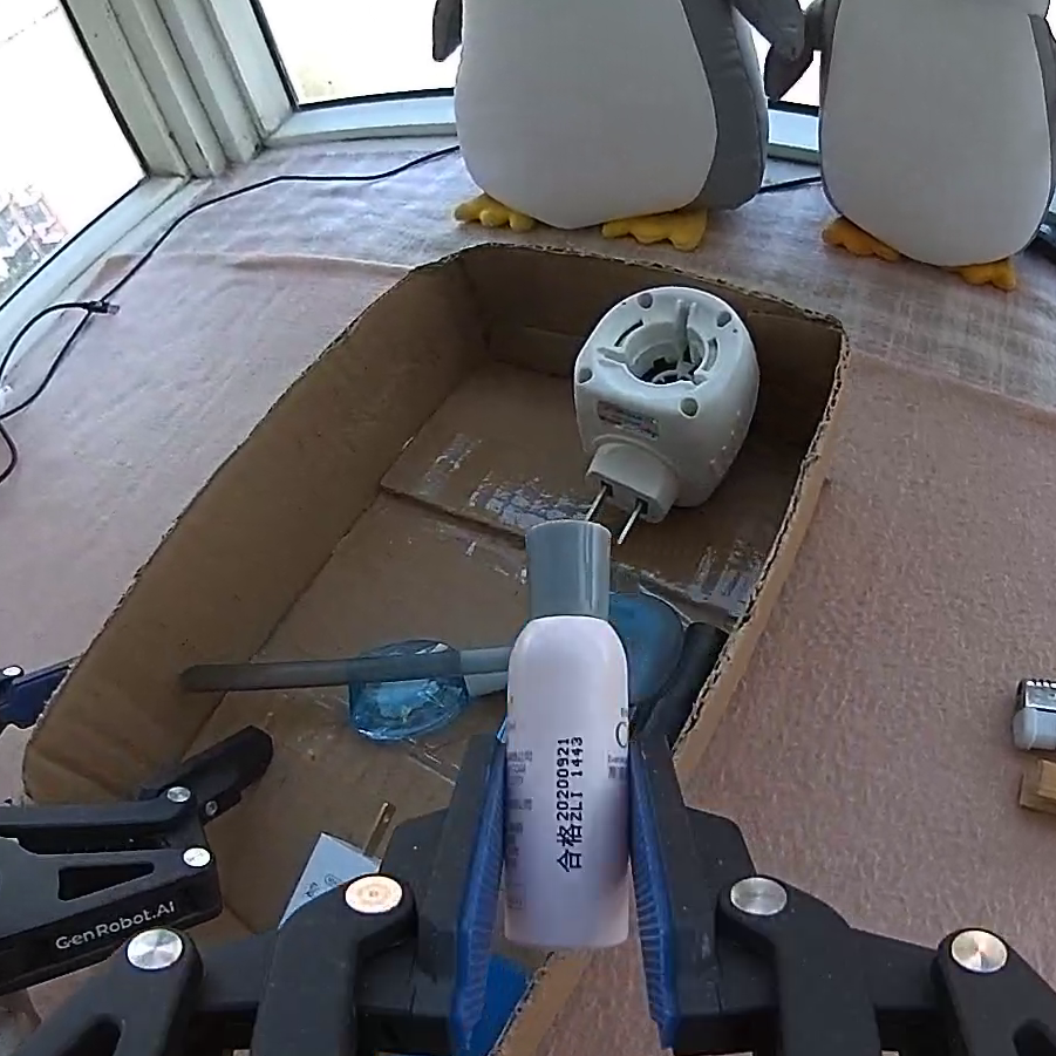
<question>If you subtract the horizontal image position of the wooden clothespin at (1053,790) from that of the white bottle at (564,737), measured from the left edge, is the result positive? Answer in JSON.</question>
<answer>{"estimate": "no"}</answer>
<question>The wooden clothespin is not as close as the white bottle at (564,737) to which side edge of the photo, left or right? Answer in JSON.</question>
<answer>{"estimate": "left"}</answer>
<question>In a depth visualization where nearer surfaces are drawn brighter, which would appear brighter, the wooden clothespin or the white bottle at (564,737)? Answer in JSON.</question>
<answer>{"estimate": "the white bottle"}</answer>
<question>If someone denied that the white bottle at (564,737) is farther from the camera than the wooden clothespin, would they be right or wrong? Answer in JSON.</question>
<answer>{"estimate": "right"}</answer>
